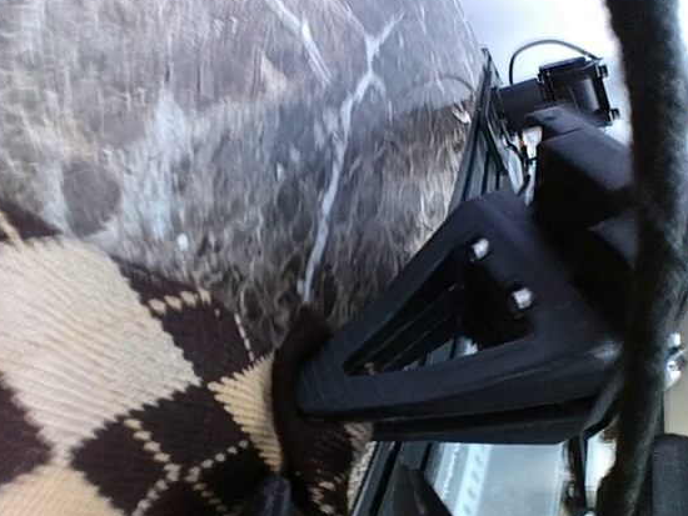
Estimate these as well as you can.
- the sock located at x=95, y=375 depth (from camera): 7.5 centimeters
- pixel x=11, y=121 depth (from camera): 6.6 centimeters
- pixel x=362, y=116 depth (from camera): 19.2 centimeters
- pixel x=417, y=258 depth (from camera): 12.3 centimeters
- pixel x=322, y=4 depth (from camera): 18.1 centimeters
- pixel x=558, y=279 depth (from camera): 9.7 centimeters
